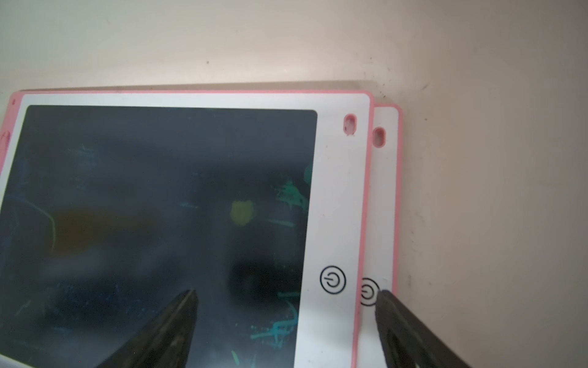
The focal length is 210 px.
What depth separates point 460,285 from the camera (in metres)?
0.10

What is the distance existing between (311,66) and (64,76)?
19.3 cm

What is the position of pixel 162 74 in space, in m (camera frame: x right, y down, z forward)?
(-0.086, -0.071, 0.144)

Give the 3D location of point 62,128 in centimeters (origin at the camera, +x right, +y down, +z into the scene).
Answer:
(-15.8, -3.6, 14.5)

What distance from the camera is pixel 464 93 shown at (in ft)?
0.36

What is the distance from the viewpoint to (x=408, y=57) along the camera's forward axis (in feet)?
0.39

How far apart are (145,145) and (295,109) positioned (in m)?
0.10

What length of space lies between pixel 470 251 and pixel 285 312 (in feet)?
0.32

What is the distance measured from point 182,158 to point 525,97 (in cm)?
18.7

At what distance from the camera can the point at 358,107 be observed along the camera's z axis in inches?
4.21

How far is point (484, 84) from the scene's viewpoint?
10.9 cm

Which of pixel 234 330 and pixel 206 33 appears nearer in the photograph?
pixel 234 330

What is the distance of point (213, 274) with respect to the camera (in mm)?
111

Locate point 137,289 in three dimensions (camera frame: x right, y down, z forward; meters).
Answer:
(-0.086, 0.057, 0.120)

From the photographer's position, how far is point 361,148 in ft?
0.34

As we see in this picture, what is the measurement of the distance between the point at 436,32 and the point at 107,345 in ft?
0.83

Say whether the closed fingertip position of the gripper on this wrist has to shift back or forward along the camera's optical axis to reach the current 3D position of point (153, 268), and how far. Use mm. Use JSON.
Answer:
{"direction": "forward", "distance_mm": 24}

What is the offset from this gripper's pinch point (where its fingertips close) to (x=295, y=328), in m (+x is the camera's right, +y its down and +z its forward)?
(0.004, 0.015, 0.005)

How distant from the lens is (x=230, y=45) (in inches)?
5.43

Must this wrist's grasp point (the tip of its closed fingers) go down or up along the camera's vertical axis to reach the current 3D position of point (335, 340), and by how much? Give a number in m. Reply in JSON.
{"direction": "down", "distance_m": 0.018}

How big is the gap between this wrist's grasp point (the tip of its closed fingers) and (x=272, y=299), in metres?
0.01

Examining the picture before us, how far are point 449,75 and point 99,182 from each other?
21.8 centimetres

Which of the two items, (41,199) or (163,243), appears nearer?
(163,243)

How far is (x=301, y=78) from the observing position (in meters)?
0.13
